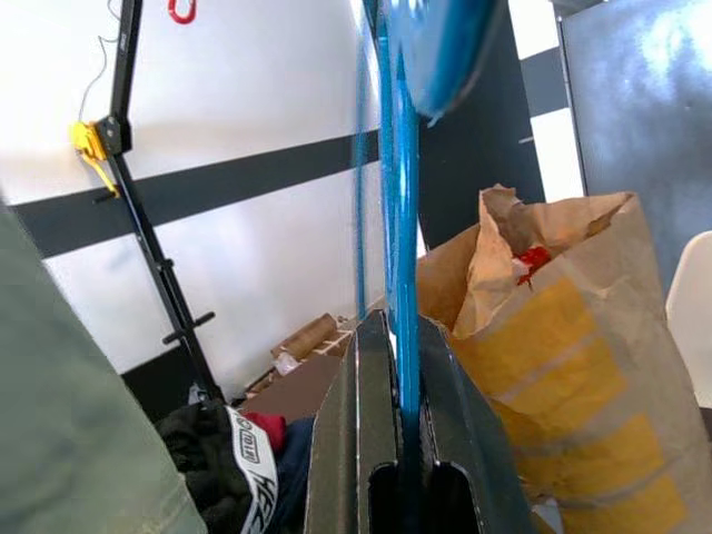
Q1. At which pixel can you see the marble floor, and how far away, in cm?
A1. Not in frame.

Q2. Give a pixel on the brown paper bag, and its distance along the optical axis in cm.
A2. (556, 366), 26.3 centimetres

